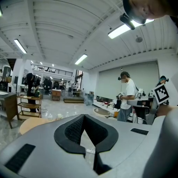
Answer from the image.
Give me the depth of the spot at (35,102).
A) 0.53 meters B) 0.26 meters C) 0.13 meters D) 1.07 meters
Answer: D) 1.07 meters
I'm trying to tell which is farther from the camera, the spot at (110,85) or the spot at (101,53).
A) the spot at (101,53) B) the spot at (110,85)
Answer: B) the spot at (110,85)
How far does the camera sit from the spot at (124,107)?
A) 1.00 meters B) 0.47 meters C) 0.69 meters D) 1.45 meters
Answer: A) 1.00 meters
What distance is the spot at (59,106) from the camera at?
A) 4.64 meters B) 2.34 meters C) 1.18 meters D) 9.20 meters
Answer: B) 2.34 meters
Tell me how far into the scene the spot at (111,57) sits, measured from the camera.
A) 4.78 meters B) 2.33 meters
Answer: B) 2.33 meters
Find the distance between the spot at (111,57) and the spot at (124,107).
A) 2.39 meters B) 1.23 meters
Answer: A) 2.39 meters
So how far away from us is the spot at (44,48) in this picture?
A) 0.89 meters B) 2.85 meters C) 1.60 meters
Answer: C) 1.60 meters
